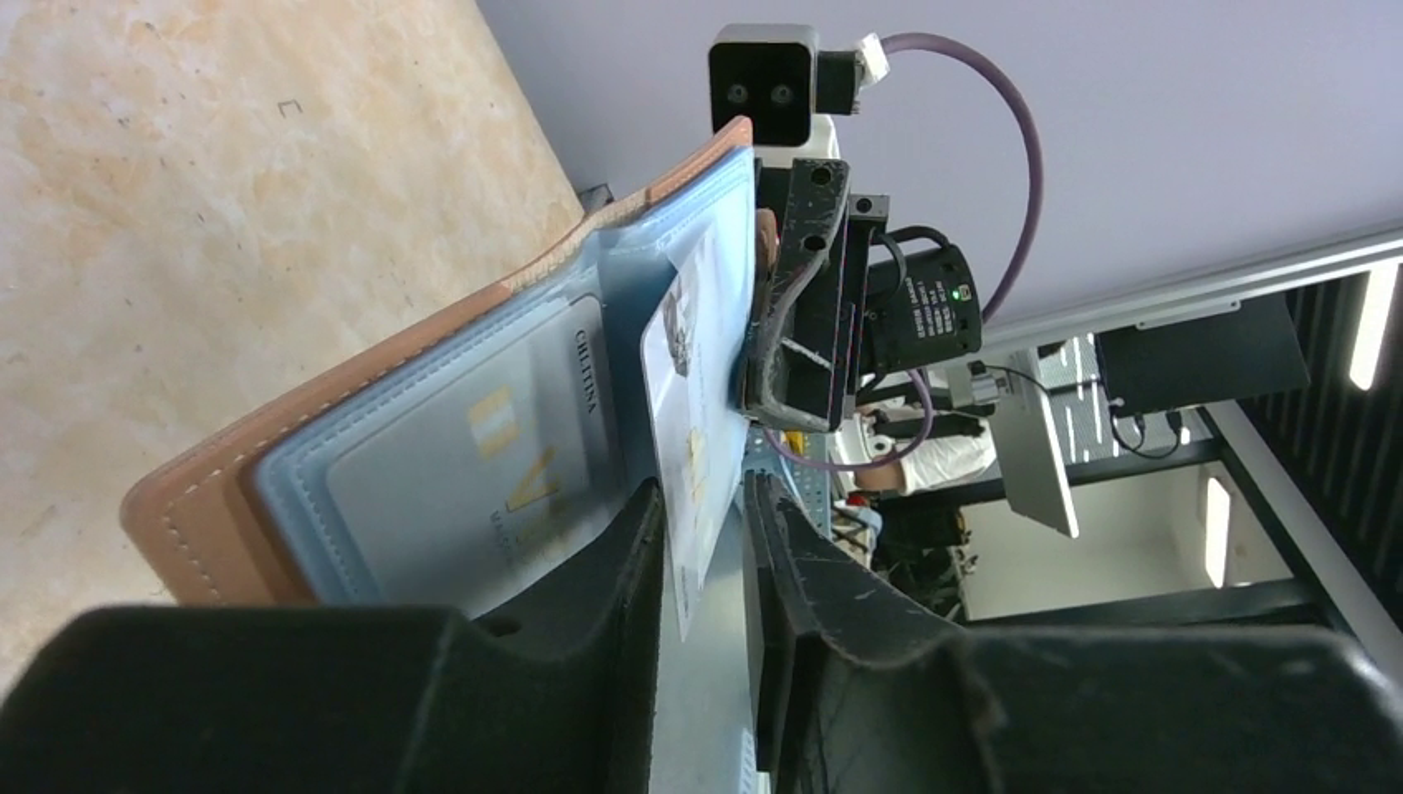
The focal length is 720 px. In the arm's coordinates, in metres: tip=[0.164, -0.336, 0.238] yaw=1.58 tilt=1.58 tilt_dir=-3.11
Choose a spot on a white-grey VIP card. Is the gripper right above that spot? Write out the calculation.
White-grey VIP card: pixel (475, 492)
Going straight down, the gripper lands at: (48, 658)
Error right in the image ≈ -0.042 m (as if seen from straight overhead; perspective puts the point's pixel right of the landing spot)
Error up in the image ≈ -0.022 m (as if seen from straight overhead; perspective puts the point's pixel above the landing spot)
Image right, in the arm's axes = (cos(yaw), sin(yaw)) = (cos(1.58), sin(1.58)) = (-0.009, 1.000)
Image up, in the arm's axes = (-sin(yaw), cos(yaw)) = (-1.000, -0.009)
Move = error right × image right + error up × image up = -0.042 × (-0.009, 1.000) + (-0.022) × (-1.000, -0.009) = (0.022, -0.042) m
New position = tip + move = (0.164, -0.336) + (0.022, -0.042) = (0.186, -0.378) m
Length of the move = √(0.022² + (-0.042)²) = 0.047 m
Lined up (within 0.02 m)? 0.047 ≥ 0.02, so no
